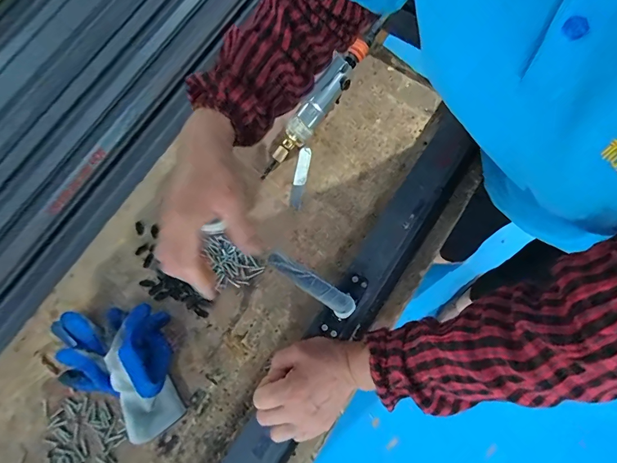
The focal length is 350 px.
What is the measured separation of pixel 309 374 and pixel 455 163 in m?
0.332

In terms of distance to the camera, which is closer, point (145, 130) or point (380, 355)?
point (380, 355)

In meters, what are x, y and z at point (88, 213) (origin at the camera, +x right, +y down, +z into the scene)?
(-0.338, -0.028, 0.575)

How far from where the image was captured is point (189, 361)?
0.520 metres

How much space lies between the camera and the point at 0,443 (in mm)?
526

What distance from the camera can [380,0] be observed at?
348 millimetres

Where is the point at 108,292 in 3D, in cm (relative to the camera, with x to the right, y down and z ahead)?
(-29.7, 9.1, 55.4)

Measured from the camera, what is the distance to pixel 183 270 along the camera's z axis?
1.167 feet

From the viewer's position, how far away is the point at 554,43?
0.199 m

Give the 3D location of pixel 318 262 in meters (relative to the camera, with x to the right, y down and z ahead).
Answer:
(0.017, 0.047, 0.534)

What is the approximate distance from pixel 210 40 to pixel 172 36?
74 mm

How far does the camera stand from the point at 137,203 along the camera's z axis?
58.0 centimetres

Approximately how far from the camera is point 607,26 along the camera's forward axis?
0.171 meters

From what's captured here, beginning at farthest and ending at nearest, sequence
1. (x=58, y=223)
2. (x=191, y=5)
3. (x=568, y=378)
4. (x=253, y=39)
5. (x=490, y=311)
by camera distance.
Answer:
1. (x=191, y=5)
2. (x=58, y=223)
3. (x=253, y=39)
4. (x=490, y=311)
5. (x=568, y=378)

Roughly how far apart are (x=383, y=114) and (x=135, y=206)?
0.426 m

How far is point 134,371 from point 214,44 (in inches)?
19.87

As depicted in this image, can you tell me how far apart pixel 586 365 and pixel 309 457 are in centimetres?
38.3

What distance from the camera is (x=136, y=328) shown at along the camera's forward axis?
48.1 cm

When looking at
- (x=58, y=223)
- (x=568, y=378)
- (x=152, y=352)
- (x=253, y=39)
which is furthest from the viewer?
(x=58, y=223)

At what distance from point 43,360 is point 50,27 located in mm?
511

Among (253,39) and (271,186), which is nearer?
(253,39)

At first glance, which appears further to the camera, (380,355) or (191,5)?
(191,5)

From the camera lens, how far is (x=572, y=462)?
4.119 feet
